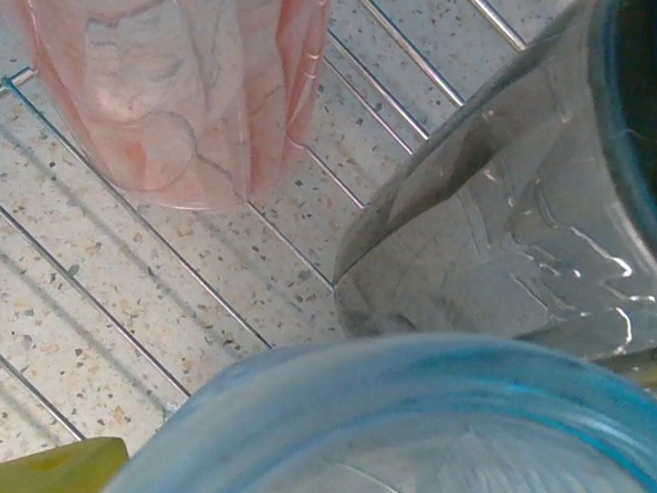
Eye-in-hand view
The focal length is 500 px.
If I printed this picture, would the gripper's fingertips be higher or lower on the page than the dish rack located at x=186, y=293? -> Lower
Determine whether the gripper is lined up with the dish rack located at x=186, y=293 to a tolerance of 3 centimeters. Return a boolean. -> False
